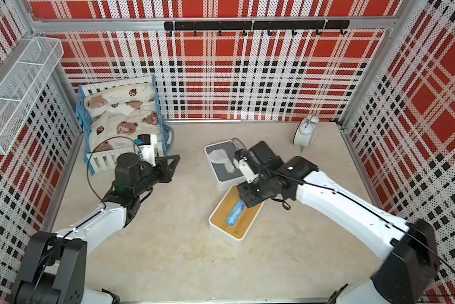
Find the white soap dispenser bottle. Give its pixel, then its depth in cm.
(306, 131), 104.7 cm
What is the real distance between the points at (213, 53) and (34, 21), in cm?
59.7
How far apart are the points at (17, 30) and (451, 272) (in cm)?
143.3
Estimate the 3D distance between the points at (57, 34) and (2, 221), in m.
0.621
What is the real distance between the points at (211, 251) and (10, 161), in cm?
66.9
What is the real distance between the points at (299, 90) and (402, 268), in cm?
86.8
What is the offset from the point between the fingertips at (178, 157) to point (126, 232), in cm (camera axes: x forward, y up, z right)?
5.6, -24.9, -17.5
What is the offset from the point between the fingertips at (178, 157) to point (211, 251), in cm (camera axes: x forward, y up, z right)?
2.9, -30.0, 10.3
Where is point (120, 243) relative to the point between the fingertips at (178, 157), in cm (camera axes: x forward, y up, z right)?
3.9, -27.7, -18.8
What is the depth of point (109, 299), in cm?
64.5
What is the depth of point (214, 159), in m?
1.010
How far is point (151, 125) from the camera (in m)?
1.102
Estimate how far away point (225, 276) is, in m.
0.838
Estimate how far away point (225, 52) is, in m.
1.028
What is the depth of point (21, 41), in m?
0.874
